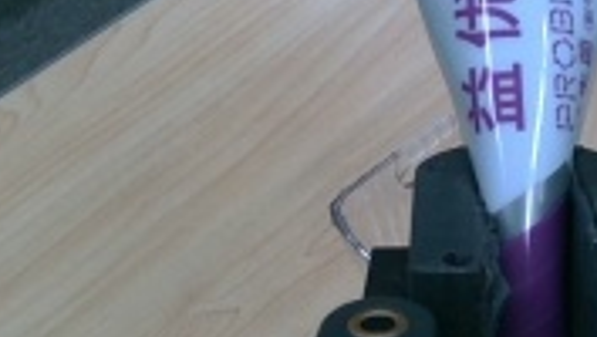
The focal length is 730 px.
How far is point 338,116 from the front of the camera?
0.379 m

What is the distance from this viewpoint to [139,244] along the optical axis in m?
0.365

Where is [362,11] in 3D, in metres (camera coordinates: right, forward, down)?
(0.037, 0.412, -0.088)

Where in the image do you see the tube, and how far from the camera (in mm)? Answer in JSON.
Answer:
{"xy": [531, 82], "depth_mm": 87}

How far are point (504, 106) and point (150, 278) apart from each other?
0.943ft

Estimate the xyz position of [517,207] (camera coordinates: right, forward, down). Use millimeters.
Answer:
(27, 88, 5)

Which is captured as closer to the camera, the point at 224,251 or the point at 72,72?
the point at 224,251

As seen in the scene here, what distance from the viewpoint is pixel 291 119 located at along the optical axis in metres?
0.384

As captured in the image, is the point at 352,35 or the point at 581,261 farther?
the point at 352,35

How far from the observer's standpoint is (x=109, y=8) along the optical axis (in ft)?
4.357

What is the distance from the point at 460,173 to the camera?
95 mm

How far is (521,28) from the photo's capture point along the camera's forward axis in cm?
8.7

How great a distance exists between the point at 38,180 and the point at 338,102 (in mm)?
154

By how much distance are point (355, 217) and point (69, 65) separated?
0.258 m

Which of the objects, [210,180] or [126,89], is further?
[126,89]

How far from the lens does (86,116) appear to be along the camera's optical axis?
1.349ft

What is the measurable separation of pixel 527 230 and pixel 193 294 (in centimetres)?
27.2

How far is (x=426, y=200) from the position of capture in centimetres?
8.9
